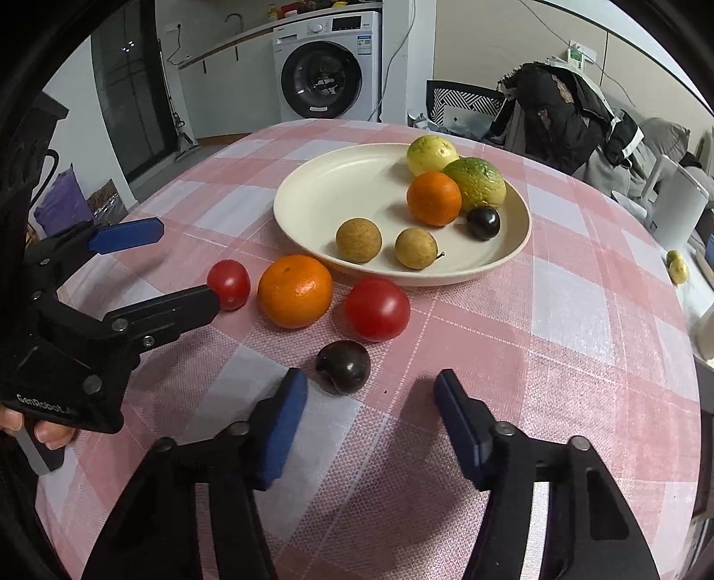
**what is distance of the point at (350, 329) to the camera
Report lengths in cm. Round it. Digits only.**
15

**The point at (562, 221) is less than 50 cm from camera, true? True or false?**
True.

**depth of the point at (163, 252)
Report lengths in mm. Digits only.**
201

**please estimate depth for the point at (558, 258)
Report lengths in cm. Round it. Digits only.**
18

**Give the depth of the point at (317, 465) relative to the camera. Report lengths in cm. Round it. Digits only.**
10

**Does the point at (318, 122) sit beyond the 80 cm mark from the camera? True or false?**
False.

